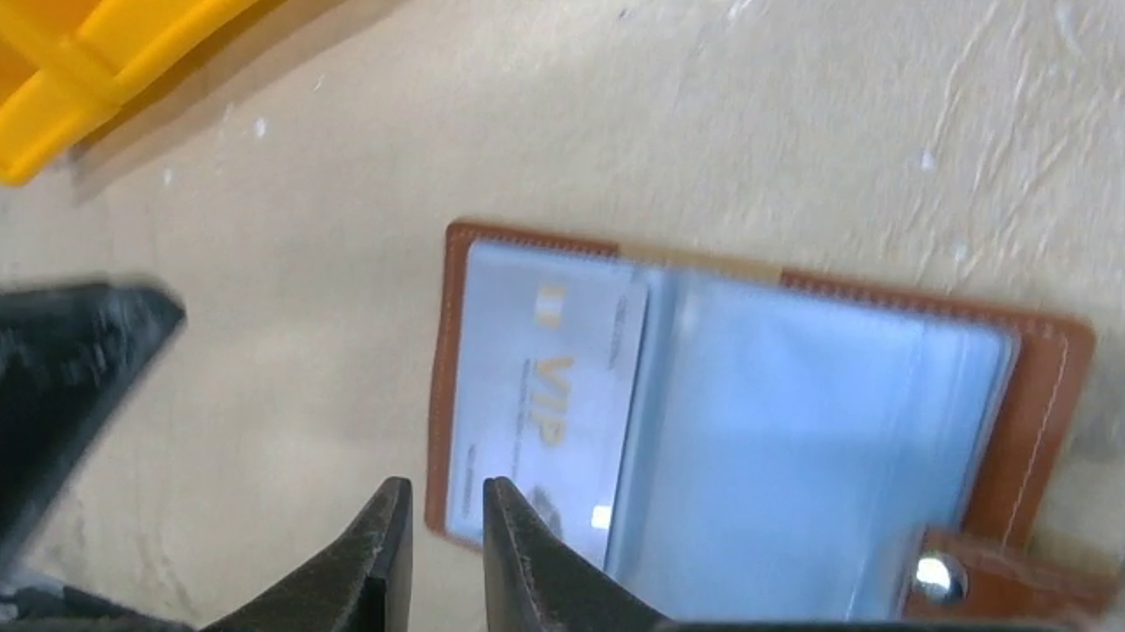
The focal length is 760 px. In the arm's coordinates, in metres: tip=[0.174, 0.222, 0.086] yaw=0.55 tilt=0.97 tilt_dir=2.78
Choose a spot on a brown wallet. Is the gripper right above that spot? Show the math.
Brown wallet: at (1036, 412)
Spot straight below the gripper: (619, 437)
Error right in the picture ≈ 0.086 m
Error up in the picture ≈ 0.016 m
Picture right, in the arm's axes = (cos(yaw), sin(yaw)) = (cos(0.55), sin(0.55)) = (0.853, 0.523)
Picture up, in the arm's axes = (-sin(yaw), cos(yaw)) = (-0.523, 0.853)
Move = error right × picture right + error up × picture up = 0.086 × (0.853, 0.523) + 0.016 × (-0.523, 0.853) = (0.065, 0.059) m
Target = tip + move = (0.174, 0.222) + (0.065, 0.059) = (0.239, 0.281) m
Distance to move = √(0.065² + 0.059²) = 0.088 m
Lined up (within 0.02 m)? 0.088 ≥ 0.02, so no
